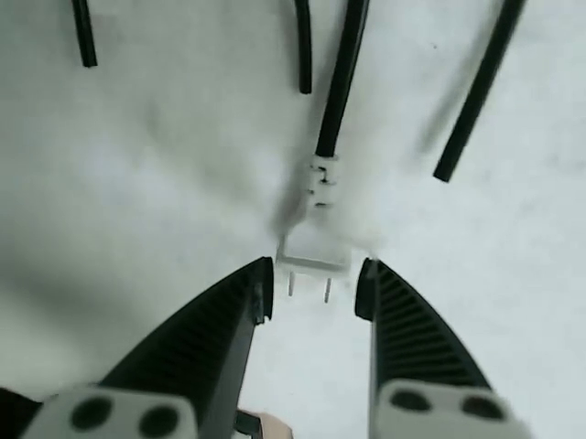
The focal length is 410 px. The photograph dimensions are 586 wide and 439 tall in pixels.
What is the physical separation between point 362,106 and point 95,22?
0.076m

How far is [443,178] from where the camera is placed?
120 mm

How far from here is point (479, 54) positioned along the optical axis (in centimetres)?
11.1

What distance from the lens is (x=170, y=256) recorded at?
0.150 meters

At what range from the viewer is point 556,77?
0.113 meters

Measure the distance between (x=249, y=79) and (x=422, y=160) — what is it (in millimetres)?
57

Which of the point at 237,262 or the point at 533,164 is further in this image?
the point at 237,262

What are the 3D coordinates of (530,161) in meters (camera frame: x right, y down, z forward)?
(0.072, -0.016, 0.125)

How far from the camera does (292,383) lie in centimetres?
18.1

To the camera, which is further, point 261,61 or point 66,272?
point 66,272

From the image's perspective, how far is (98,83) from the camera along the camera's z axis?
0.121m

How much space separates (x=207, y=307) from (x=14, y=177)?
8.4cm

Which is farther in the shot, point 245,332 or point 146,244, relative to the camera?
point 146,244

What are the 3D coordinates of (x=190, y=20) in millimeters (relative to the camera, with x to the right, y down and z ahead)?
(-26, -51, 111)

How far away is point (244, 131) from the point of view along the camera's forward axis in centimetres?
12.5

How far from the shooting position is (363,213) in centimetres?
13.7

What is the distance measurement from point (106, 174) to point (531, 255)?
144 millimetres

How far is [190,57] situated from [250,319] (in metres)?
0.075

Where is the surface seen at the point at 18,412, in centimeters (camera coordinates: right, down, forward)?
(-12.8, 9.5, 19.7)

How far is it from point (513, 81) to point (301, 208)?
7.0cm

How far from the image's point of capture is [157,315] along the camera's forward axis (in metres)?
0.165
